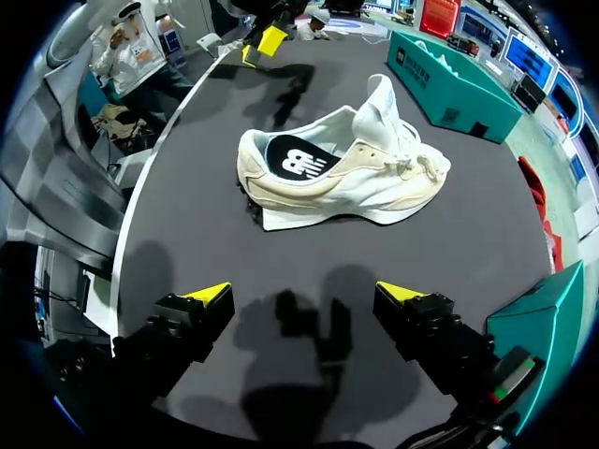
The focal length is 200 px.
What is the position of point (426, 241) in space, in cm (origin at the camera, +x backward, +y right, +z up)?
(-23.7, 17.0, -3.7)

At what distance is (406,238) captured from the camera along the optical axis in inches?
9.52

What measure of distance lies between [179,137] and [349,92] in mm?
406

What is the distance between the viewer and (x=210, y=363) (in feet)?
0.591

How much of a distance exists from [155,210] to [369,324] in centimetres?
37.3

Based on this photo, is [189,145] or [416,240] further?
[189,145]

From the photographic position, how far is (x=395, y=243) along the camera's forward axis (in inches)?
9.44

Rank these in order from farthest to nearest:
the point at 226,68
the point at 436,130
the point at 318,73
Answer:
the point at 226,68
the point at 318,73
the point at 436,130

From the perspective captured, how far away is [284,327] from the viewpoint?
20.3 cm

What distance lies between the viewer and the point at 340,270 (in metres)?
0.230

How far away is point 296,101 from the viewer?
37.9 cm

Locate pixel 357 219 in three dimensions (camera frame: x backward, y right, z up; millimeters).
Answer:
(-257, 72, -5)

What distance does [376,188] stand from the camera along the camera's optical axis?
19.3 cm

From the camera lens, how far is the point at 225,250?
0.247 m

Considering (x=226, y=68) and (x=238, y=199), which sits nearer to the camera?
(x=238, y=199)

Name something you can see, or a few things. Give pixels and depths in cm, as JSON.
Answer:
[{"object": "tongue", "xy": [379, 98], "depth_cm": 13.5}, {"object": "shoe", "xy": [346, 167], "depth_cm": 17.0}]

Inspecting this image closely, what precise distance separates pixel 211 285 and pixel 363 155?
9.19 inches

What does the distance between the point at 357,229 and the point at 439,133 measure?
31.1 cm
